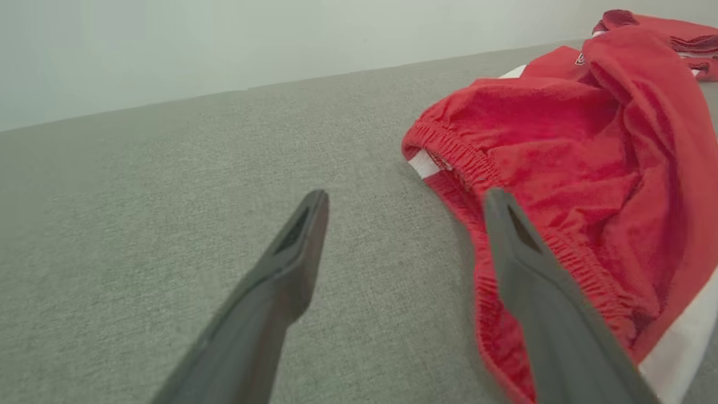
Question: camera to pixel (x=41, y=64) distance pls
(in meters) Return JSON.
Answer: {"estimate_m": 0.540}

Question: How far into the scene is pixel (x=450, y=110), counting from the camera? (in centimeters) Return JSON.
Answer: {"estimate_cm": 23.7}

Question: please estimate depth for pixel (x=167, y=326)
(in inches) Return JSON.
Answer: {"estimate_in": 7.8}

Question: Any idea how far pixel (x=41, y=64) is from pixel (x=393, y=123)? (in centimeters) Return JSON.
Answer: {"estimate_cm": 51.5}

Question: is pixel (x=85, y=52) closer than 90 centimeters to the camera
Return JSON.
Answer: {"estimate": true}

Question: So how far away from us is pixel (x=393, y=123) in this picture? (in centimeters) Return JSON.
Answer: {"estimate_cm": 32.2}

